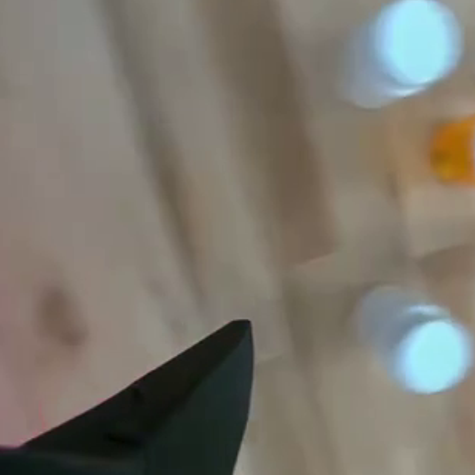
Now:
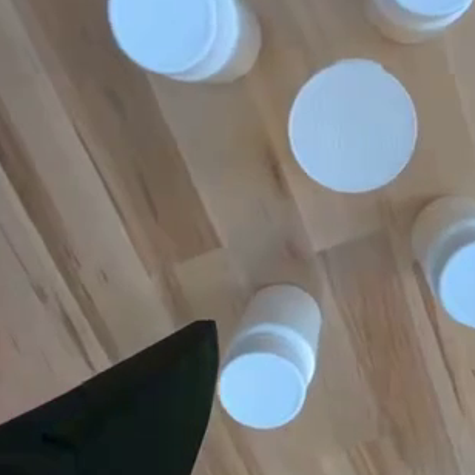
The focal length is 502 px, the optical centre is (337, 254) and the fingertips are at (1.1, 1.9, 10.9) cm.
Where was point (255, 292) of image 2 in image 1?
[366, 290]
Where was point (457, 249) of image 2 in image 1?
out of view
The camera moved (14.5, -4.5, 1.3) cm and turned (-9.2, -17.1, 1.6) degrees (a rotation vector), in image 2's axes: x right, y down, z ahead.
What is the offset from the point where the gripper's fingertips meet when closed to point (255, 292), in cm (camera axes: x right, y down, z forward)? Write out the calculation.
Same point in image 1: (366, 290)
Lens distortion: small
Without the rotation = (366, 290) rotated by (9.2, 17.1, -1.6) degrees = (524, 205)
Disparity in x = 524 - 255 = 269 px
Pixels from centre = 524 - 337 = 187 px
Depth = (focal length · move right - pixels from centre · move ahead) / disparity = (502 · 14.5 - 187 · 1.3) / 269 = (7279 - 243.1) / 269 = 7035.9 / 269 = 26.2 cm
Right of the camera = (x - centre x) · depth / focal length = (255 - 337) · 26.2 / 502 = -4.3 cm
Down from the camera = (y - centre y) · depth / focal length = (292 - 254) · 26.2 / 502 = 2.0 cm
Offset = (right, down, depth) - fingertips = (-4.3, 2.0, 26.2) - (1.1, 1.9, 10.9) = (-5.4, 0.1, 15.3) cm
Is that point where the fingertips would close? no
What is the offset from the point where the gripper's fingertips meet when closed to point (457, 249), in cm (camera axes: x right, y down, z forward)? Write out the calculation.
Same point in image 1: out of view, so can't triangulate
Estimated depth ≈ 18.3 cm
Right of the camera = (x - centre x) · depth / focal length = (457 - 337) · 18.3 / 502 = 4.4 cm
Down from the camera = (y - centre y) · depth / focal length = (249 - 254) · 18.3 / 502 = -0.2 cm
Offset = (right, down, depth) - fingertips = (4.4, -0.2, 18.3) - (1.1, 1.9, 10.9) = (3.3, -2.1, 7.4) cm
Is that point where the fingertips would close? no
